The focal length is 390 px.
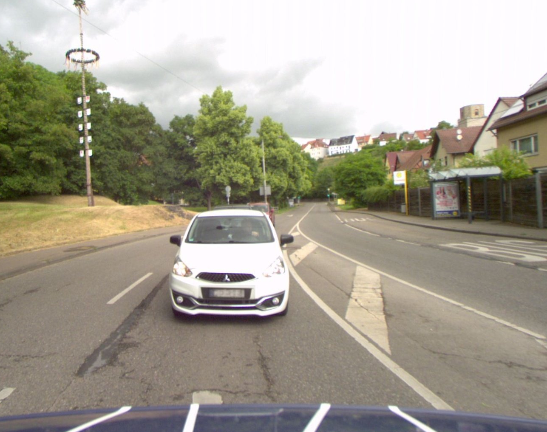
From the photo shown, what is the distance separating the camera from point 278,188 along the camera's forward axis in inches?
2366

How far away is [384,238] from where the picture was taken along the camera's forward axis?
18312mm

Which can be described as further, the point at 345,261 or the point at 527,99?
the point at 527,99

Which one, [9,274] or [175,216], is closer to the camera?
[9,274]

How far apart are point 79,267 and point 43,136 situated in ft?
101

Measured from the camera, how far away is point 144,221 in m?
24.8

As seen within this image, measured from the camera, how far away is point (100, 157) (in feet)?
144

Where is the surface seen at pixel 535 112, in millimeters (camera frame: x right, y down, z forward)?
(17398, -7197, 30979)

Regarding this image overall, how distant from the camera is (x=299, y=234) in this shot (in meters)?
20.3

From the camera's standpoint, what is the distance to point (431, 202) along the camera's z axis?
92.0ft

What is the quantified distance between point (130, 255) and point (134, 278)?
14.7 ft

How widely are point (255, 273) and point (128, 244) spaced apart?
1219 centimetres

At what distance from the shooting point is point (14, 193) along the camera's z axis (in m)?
33.4

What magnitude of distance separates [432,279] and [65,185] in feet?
136

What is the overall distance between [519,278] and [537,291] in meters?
1.38

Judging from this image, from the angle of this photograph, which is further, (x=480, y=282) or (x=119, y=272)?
(x=119, y=272)

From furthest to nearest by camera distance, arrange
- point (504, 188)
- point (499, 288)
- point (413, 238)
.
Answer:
point (504, 188) → point (413, 238) → point (499, 288)

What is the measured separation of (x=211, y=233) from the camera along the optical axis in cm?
692

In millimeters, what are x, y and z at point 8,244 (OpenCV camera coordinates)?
(-9818, 1071, 12615)

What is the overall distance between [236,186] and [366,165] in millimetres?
16772

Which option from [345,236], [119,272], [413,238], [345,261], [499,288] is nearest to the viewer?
[499,288]

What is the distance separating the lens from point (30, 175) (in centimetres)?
3397

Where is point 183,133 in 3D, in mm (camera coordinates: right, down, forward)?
(-15602, -13897, 63138)
